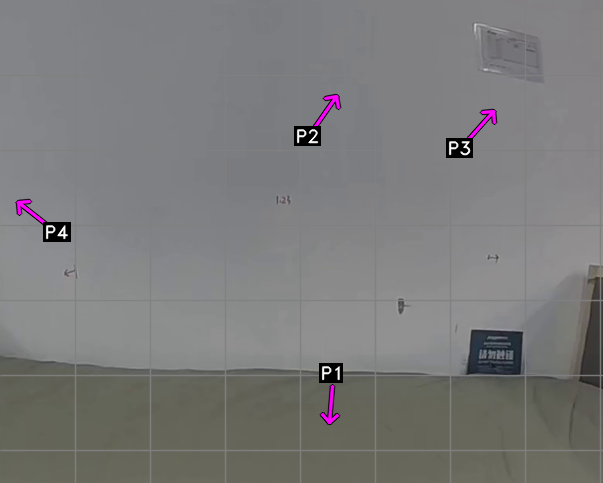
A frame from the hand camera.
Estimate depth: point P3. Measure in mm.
1194
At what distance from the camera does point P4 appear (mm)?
1188
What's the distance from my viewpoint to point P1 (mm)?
780
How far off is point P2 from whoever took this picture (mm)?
1193
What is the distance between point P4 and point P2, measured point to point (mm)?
993
